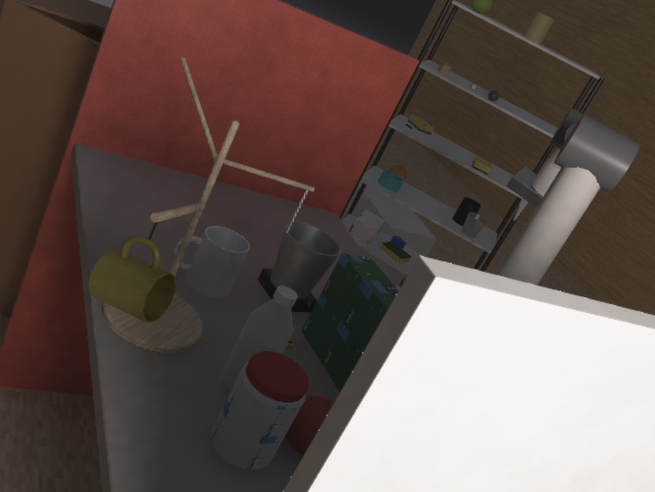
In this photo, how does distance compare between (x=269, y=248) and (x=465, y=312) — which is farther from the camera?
(x=269, y=248)

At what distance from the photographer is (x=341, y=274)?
45.50 inches

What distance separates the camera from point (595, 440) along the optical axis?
49.3 cm

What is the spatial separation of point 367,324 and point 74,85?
102.4 centimetres

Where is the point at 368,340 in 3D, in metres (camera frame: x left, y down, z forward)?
(-0.062, 0.143, 1.080)

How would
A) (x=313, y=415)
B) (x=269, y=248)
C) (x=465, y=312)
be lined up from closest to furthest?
1. (x=465, y=312)
2. (x=313, y=415)
3. (x=269, y=248)

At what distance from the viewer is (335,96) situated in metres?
1.613

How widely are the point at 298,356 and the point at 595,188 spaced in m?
0.521

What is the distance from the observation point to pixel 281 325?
947 millimetres

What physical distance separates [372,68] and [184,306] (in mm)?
772

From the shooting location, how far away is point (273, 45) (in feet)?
4.921

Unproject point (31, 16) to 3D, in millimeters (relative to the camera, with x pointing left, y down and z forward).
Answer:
(683, -531, 1648)

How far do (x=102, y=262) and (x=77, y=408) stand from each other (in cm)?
101.3

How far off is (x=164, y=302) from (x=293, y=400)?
0.232m

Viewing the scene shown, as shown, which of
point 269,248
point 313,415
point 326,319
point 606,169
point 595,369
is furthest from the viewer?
point 269,248

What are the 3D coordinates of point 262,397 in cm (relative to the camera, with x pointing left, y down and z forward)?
(7.7, 17.8, 83.8)

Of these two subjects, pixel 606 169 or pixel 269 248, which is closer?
pixel 606 169

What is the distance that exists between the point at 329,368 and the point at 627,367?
2.380ft

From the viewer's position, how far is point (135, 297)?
2.923 ft

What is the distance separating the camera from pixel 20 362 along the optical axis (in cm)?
172.1

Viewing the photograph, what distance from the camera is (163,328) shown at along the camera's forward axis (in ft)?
3.402

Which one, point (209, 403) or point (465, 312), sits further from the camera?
point (209, 403)

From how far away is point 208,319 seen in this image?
113.3cm
